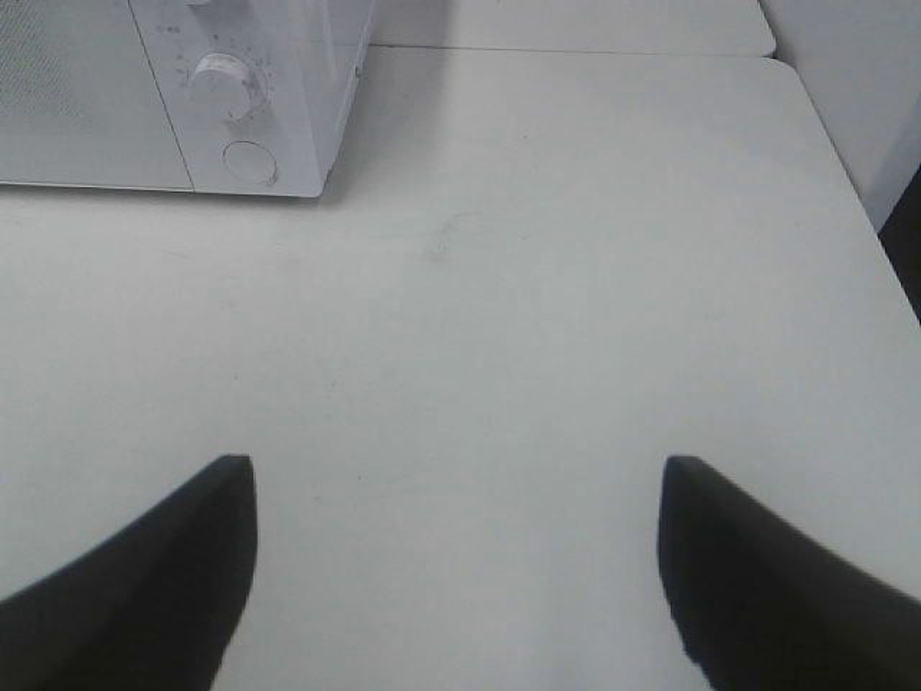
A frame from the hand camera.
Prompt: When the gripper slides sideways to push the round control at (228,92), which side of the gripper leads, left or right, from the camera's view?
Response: left

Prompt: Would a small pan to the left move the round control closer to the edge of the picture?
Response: no

